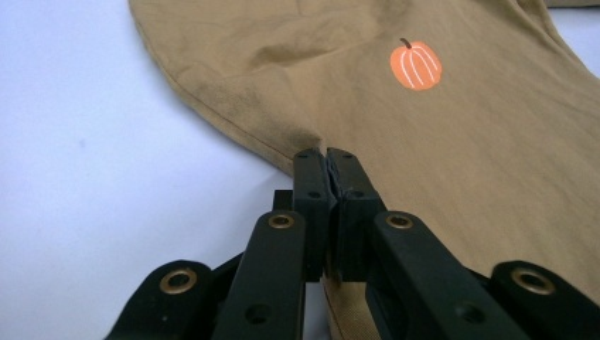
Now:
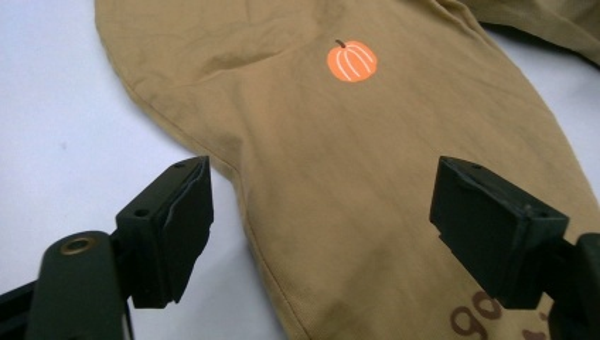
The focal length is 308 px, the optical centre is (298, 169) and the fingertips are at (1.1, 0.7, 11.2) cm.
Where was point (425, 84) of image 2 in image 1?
[498, 100]
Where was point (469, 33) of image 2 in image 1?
[550, 46]
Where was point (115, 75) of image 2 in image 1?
[152, 64]
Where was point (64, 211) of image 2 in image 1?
[80, 222]
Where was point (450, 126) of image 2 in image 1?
[530, 152]
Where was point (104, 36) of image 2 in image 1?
[139, 18]
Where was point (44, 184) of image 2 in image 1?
[59, 188]
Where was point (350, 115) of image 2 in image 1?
[411, 127]
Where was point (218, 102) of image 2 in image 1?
[276, 97]
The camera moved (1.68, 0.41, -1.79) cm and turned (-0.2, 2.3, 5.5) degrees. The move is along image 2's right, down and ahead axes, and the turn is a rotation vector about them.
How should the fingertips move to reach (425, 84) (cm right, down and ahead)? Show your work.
Same point in image 1: (498, 100)
Lens distortion: small
Corrected for the turn = (498, 100) rotated by (0.2, -2.3, -5.5) degrees = (474, 83)
Shift in x = 474 - 425 = 49 px
Pixels from centre = 474 - 298 = 176 px
Depth = (focal length * move right - pixels from centre * move ahead) / shift = (308 * 1.68 - 176 * (-1.79)) / 49 = (517.44 - (-315.04)) / 49 = 832.48 / 49 = 17.0 cm
Right of the camera = (x - centre x) * depth / focal length = (425 - 298) * 17.0 / 308 = 7.0 cm
Down from the camera = (y - centre y) * depth / focal length = (84 - 169) * 17.0 / 308 = -4.7 cm
From the fingertips = (right, down, depth) - fingertips = (7.0, -4.7, 17.0) - (1.1, 0.7, 11.2) = (5.9, -5.4, 5.8) cm
Between the fingers? no
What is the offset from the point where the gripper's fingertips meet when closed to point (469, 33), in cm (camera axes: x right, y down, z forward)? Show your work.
Same point in image 1: (550, 46)
Lens distortion: small
Corrected for the turn = (550, 46) rotated by (0.2, -2.3, -5.5) degrees = (518, 26)
Shift in x = 518 - 469 = 49 px
Pixels from centre = 518 - 298 = 220 px
Depth = (focal length * move right - pixels from centre * move ahead) / shift = (308 * 1.68 - 220 * (-1.79)) / 49 = (517.44 - (-393.8)) / 49 = 911.24 / 49 = 18.6 cm
Right of the camera = (x - centre x) * depth / focal length = (469 - 298) * 18.6 / 308 = 10.3 cm
Down from the camera = (y - centre y) * depth / focal length = (33 - 169) * 18.6 / 308 = -8.2 cm
From the fingertips = (right, down, depth) - fingertips = (10.3, -8.2, 18.6) - (1.1, 0.7, 11.2) = (9.2, -8.9, 7.4) cm
Between the fingers? no
